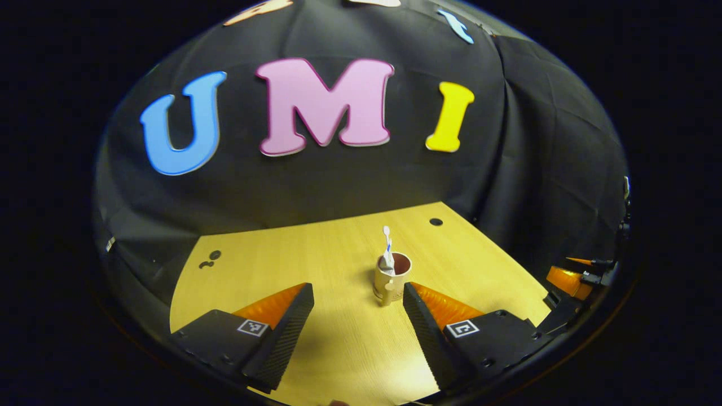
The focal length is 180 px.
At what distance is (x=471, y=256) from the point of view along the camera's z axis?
501 millimetres

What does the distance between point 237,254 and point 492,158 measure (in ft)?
3.749

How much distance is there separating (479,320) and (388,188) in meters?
0.587

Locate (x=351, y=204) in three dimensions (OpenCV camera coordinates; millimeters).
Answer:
(-29, -14, 633)

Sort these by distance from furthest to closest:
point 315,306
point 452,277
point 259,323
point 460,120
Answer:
point 460,120, point 452,277, point 315,306, point 259,323

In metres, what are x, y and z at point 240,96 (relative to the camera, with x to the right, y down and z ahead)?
(-0.301, -0.317, 0.293)

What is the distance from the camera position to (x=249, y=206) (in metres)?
0.519

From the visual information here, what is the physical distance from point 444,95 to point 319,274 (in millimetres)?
733

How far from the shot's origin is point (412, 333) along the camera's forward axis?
0.928 feet

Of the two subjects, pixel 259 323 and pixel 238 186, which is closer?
pixel 259 323

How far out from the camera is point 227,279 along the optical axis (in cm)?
38.3

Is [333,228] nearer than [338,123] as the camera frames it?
No

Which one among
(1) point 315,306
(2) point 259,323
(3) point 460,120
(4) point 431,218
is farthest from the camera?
(4) point 431,218

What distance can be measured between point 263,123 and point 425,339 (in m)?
0.529

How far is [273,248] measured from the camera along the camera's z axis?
533 mm

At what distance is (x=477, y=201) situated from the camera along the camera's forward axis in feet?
2.619

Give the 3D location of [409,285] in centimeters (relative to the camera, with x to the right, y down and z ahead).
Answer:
(4.1, 7.3, 13.2)

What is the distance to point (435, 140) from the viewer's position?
541 millimetres

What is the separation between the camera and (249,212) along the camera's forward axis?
53.3 cm

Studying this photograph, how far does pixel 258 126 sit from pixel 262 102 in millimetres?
72

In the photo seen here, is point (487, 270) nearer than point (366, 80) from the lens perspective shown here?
No

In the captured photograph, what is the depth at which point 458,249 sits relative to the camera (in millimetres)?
533

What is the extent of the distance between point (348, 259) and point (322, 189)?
0.257 m
